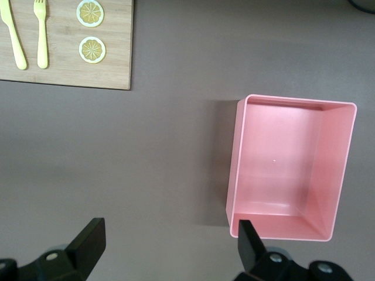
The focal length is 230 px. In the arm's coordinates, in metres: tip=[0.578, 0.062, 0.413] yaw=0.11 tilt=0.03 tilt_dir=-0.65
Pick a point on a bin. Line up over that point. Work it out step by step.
Bin: pixel (234, 170)
Spot straight below the gripper: (179, 142)
Gap right in the picture ≈ 0.129 m
Gap up in the picture ≈ -0.060 m
Picture right, in the arm's axes = (cos(yaw), sin(yaw)) = (cos(0.11), sin(0.11)) = (0.994, 0.110)
Picture up, in the arm's axes = (-sin(yaw), cos(yaw)) = (-0.110, 0.994)
Move = gap right * picture right + gap up * picture up = 0.129 * (0.994, 0.110) + (-0.060) * (-0.110, 0.994) = (0.135, -0.045) m
Goal = tip + move = (0.578, 0.062) + (0.135, -0.045) = (0.713, 0.017) m
Length of the move = sqrt(0.135^2 + (-0.045)^2) = 0.142 m
Lined up before moving (within 0.02 m)? 0.142 >= 0.02, so no
